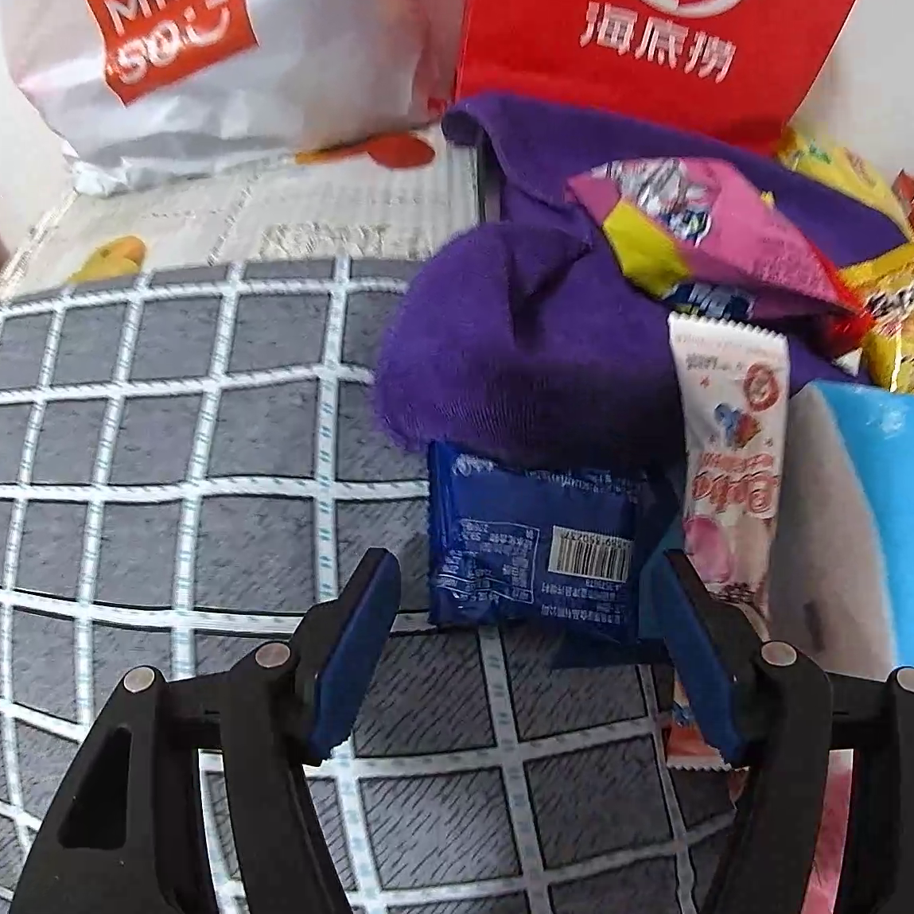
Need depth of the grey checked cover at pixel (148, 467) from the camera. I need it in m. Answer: Approximately 0.121 meters.
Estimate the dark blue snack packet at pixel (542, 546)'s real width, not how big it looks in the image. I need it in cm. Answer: Approximately 4.0 centimeters.
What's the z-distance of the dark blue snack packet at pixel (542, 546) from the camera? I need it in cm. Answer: Approximately 12.3 centimeters.
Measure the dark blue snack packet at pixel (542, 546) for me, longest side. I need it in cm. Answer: Approximately 6.0 centimeters.
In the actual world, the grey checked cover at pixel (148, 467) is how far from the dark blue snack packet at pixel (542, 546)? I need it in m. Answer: Approximately 0.125 meters.
